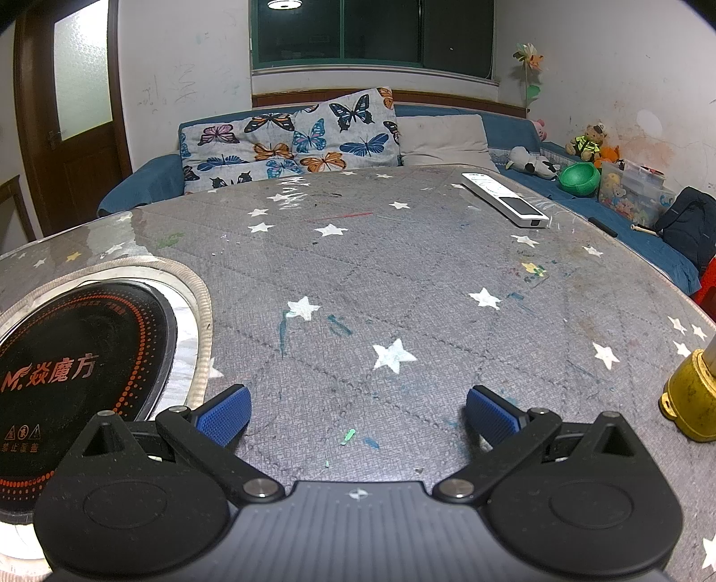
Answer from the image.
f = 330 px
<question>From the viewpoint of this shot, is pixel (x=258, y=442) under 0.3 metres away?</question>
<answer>Yes.</answer>
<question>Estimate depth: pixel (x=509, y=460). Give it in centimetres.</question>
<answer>6.2 centimetres.</answer>
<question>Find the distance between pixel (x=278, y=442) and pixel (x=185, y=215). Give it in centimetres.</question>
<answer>32.7 centimetres.</answer>
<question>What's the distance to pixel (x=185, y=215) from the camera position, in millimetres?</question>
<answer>352 millimetres.</answer>
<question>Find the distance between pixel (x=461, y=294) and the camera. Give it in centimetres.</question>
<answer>22.5 centimetres.</answer>
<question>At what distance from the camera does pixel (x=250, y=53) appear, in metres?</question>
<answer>1.376 metres.</answer>
